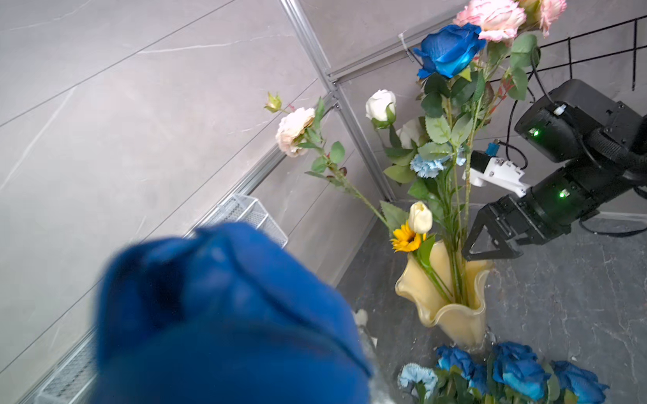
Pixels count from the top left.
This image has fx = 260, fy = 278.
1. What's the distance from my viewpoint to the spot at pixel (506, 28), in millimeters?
271
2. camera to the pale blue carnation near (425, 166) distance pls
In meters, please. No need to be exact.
0.37
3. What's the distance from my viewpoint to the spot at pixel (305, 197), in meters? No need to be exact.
0.79
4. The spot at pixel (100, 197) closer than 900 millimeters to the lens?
yes
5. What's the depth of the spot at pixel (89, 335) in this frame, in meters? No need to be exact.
0.49
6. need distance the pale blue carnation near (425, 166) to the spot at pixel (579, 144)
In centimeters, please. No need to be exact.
16
